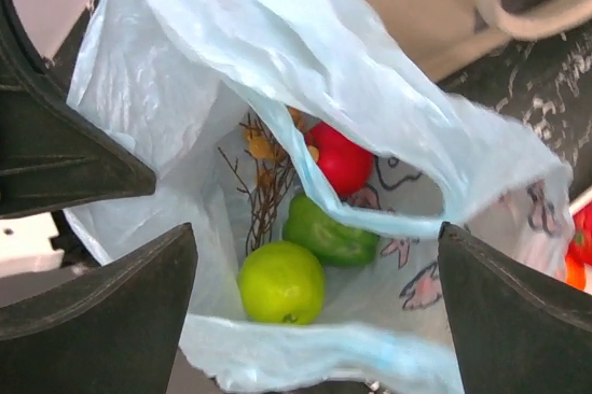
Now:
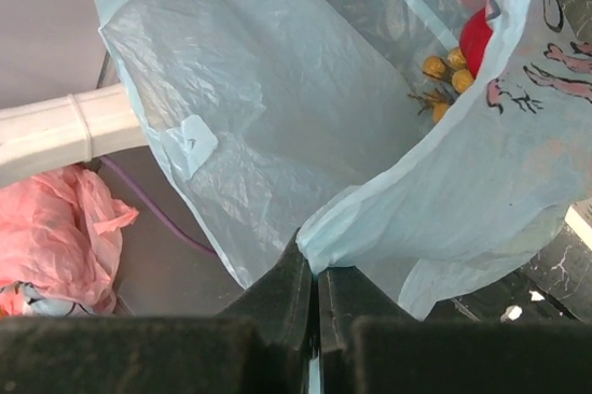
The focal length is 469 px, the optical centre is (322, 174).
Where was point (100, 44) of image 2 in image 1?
out of view
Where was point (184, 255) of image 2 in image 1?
hidden
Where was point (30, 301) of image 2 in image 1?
out of view
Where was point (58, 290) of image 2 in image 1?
out of view
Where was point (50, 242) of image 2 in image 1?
out of view
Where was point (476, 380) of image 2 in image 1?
on the gripper
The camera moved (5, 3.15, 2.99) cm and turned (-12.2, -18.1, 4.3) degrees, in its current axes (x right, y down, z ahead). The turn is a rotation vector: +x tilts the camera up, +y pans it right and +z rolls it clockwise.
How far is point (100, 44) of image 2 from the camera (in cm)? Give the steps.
Same point in image 1: out of view, so can't triangulate
Depth by eye ≈ 74.8 cm
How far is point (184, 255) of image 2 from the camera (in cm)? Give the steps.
Same point in image 1: hidden, so can't triangulate
Depth by eye ≈ 71.3 cm
